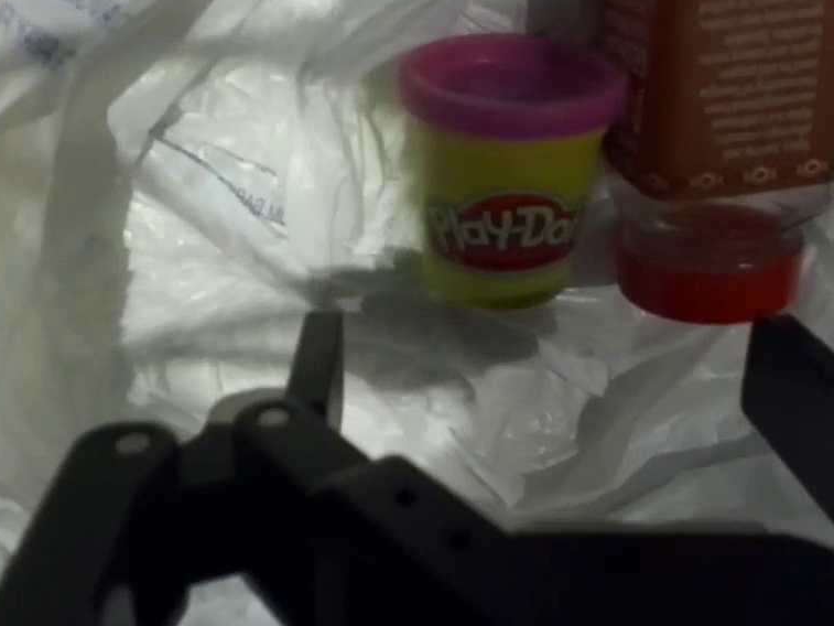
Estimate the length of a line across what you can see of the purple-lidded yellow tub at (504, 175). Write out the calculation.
True span ≈ 6.6 cm
Opposite edges: (512, 33), (512, 308)
Span in the image = 308 - 33 = 275 px
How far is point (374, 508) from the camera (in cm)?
9.0
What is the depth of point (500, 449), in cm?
24.8
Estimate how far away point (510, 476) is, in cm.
25.1
